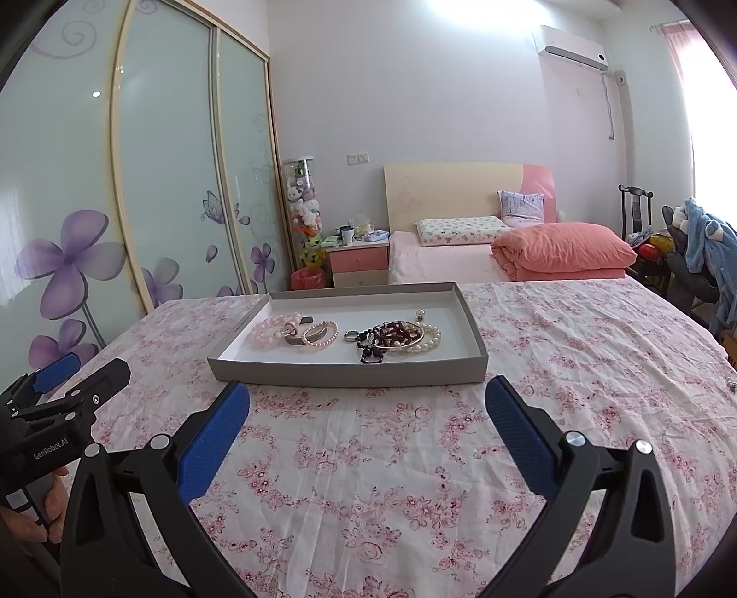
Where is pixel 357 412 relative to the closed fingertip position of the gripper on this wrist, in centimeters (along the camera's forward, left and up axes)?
(13.1, 1.1, -7.4)

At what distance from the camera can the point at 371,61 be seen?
1734 mm

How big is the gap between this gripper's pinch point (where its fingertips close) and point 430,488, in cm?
12.4

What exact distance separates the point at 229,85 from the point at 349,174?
120.1 centimetres

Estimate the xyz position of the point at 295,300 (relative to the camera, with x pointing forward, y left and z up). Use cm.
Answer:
(48.3, 12.6, -0.3)

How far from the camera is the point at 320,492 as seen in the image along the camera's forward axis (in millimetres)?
180

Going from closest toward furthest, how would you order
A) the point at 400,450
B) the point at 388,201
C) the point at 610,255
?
the point at 400,450 < the point at 610,255 < the point at 388,201

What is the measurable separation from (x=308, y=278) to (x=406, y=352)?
1.838m

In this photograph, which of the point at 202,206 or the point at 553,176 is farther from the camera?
the point at 553,176

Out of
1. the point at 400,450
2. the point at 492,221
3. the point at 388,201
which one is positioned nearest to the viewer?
the point at 400,450

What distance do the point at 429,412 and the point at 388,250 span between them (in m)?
1.840

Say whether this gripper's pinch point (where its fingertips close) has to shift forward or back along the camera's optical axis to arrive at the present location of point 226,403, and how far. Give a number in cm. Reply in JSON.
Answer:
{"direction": "back", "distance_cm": 4.1}

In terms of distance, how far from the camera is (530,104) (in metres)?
1.725

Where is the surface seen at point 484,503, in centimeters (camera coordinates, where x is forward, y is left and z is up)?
(15.2, -8.4, -14.7)

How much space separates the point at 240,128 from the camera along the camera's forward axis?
152.6 cm

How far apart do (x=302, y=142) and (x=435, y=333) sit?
2.262 meters

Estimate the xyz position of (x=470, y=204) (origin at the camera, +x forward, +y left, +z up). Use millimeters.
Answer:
(2085, -825, 751)

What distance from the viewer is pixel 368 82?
1.819 m

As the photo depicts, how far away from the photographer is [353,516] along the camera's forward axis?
0.522 ft

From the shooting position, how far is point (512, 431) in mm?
81

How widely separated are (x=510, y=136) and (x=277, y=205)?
6.712 ft

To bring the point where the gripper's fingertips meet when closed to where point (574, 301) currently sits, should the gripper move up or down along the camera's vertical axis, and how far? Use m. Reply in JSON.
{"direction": "up", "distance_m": 0.032}

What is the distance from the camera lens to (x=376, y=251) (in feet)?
6.682

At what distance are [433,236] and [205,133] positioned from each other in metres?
1.559

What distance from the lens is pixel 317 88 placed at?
73.22 inches

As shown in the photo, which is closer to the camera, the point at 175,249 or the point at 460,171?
the point at 175,249

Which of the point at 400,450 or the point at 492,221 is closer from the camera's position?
the point at 400,450
